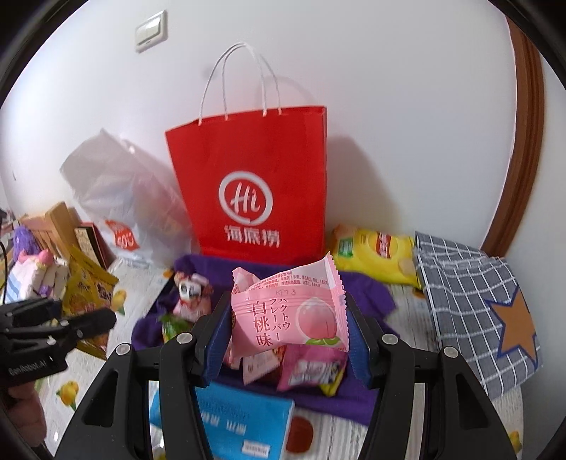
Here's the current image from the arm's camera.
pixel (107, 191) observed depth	26.9 cm
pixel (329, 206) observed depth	42.4 cm
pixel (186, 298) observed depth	28.2 cm
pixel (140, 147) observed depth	39.4 cm
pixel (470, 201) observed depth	35.4 cm
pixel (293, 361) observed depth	21.1 cm
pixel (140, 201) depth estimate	31.2 cm
